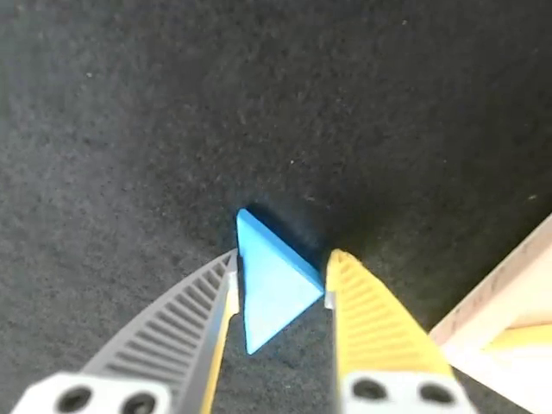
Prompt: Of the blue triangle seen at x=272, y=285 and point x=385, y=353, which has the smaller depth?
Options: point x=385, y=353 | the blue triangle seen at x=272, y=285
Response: point x=385, y=353

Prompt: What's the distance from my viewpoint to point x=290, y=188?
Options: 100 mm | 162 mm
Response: 100 mm

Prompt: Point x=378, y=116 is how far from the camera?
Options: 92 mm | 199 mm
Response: 92 mm

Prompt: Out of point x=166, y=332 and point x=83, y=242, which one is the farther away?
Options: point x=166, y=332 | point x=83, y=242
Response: point x=83, y=242

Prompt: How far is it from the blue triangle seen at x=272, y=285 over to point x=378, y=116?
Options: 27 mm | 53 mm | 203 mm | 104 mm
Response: 53 mm

